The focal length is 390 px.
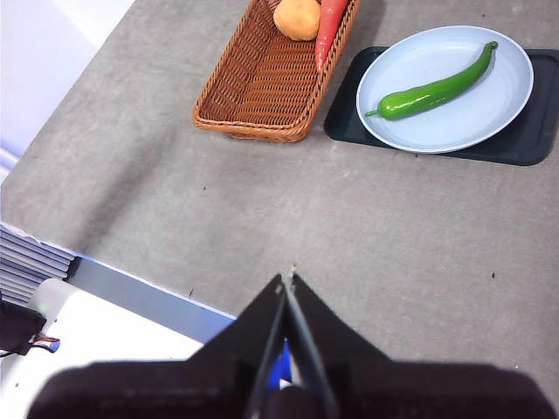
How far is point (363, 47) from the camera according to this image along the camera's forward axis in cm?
58.1

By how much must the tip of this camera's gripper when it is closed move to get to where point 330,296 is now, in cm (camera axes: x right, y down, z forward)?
(4.7, 6.6, 30.5)

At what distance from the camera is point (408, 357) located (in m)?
0.374

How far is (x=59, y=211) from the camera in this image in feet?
2.177

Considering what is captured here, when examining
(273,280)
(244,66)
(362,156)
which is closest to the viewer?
(273,280)

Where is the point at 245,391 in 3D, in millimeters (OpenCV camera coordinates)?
(-7, 31, 66)

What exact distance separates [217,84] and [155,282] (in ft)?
0.956

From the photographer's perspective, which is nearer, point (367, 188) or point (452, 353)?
point (452, 353)

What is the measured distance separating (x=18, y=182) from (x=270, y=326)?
0.828 meters

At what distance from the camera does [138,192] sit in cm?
61.5

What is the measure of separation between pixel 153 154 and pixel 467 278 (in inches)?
19.59

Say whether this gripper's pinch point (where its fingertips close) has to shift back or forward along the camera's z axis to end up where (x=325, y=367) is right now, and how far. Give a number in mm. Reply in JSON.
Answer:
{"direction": "back", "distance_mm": 48}

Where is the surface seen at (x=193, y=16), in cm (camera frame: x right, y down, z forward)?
(-18.6, -38.5, 79.1)

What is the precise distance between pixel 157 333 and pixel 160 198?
7.87 inches

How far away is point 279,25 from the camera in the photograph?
0.601m

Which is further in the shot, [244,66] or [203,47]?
[203,47]

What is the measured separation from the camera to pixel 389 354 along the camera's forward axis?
38.1 centimetres

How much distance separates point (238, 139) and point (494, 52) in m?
0.350

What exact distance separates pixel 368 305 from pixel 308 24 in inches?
15.93

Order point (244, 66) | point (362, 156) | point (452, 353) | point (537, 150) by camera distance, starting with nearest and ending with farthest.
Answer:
point (452, 353), point (537, 150), point (362, 156), point (244, 66)

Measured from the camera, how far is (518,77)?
0.445 meters

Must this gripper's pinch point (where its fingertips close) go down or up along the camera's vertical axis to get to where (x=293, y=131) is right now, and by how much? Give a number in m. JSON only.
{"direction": "up", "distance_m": 0.123}

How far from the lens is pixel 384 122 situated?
0.492 meters

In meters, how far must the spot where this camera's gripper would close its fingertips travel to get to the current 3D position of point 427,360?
0.298

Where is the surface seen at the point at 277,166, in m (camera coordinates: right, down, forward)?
(-0.013, -0.058, 0.539)

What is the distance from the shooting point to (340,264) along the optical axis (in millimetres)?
441

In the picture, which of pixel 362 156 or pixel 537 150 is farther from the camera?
pixel 362 156
